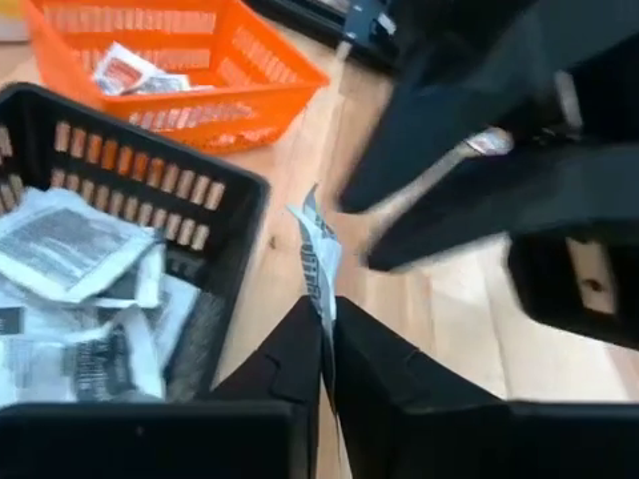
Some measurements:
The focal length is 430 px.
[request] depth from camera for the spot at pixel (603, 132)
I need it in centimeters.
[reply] 13.2 centimeters.
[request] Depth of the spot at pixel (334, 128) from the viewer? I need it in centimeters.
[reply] 36.7 centimeters.
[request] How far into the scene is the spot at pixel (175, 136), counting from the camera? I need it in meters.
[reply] 0.232 meters.
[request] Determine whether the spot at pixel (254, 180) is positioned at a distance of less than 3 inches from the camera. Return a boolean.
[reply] False
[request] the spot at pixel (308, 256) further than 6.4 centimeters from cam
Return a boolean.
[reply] True
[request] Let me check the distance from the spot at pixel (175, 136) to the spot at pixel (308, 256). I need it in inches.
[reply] 6.4 inches.
